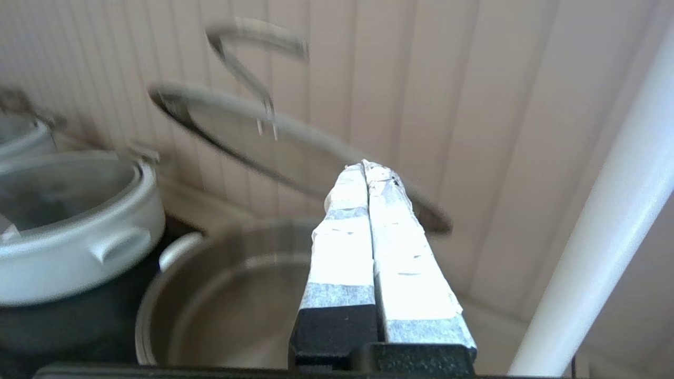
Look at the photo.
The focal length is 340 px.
> Quick sanity check: pixel column 215, row 343 more than 190 mm out from the camera? True or false?
true
> Range to pixel column 73, row 285? Use a full sentence.
The camera depth at pixel column 73, row 285 is 531 mm.
> From where the camera stands, is pixel column 175, row 178 or the pot seen at column 221, row 305 closer? Use a full sentence.
Looking at pixel column 175, row 178 and the pot seen at column 221, row 305, the camera sits closer to the pot seen at column 221, row 305.
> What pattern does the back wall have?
Vertical panel grooves
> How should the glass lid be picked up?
Gently, by its handle
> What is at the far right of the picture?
It's a smooth white pole or tube, slanting upward.
> Pixel column 506, row 174 is how far from the camera? Use a full sentence.
The distance from the camera to pixel column 506, row 174 is 425 mm.
